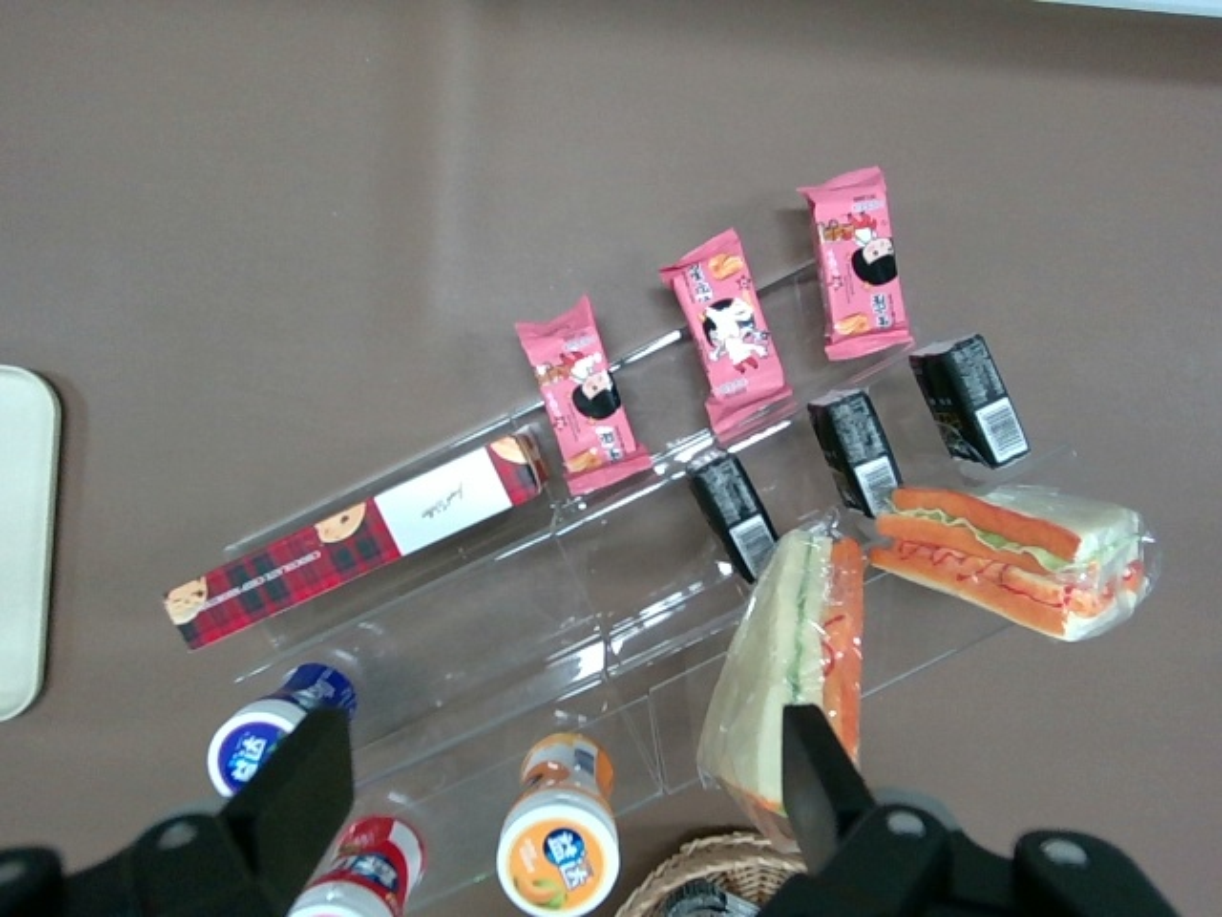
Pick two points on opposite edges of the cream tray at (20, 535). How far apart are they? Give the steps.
Actual size: about 25.1 cm
Edge pixels: (31, 371), (31, 705)
Size in pixels = 705 - 371 = 334 px
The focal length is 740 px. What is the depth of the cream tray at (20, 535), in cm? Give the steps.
Distance from the camera = focal length * actual size / size in pixels = 740 * 25.1 / 334 = 55.6 cm
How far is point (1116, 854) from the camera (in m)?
0.089
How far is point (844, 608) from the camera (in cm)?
37.1
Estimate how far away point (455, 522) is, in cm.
44.1
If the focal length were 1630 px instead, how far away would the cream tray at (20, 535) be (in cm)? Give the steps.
Distance from the camera = focal length * actual size / size in pixels = 1630 * 25.1 / 334 = 122.5 cm
